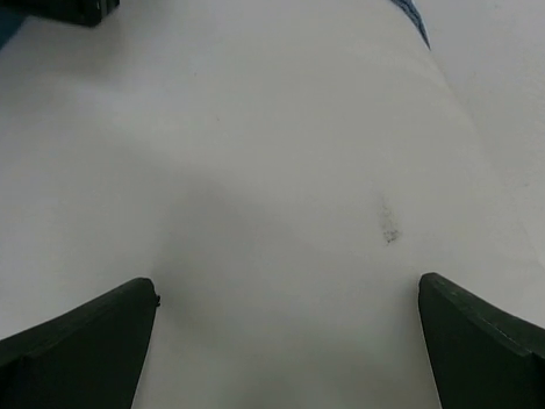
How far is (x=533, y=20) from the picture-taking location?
352 mm

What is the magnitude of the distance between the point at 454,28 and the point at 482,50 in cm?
3.0

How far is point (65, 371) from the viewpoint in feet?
0.312

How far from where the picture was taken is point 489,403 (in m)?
0.091

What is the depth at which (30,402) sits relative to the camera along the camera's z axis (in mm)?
84

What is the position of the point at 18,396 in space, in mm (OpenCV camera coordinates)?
(-44, 33, 80)

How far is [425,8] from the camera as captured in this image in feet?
1.218

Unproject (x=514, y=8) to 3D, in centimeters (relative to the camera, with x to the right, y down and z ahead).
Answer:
(19.2, -15.6, 35.9)

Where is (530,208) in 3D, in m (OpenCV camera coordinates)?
(0.175, 0.002, 0.301)

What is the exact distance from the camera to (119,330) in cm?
12.3

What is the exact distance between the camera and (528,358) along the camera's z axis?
0.250 feet

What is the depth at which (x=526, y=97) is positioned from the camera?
33.0 cm

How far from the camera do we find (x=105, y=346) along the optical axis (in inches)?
4.47
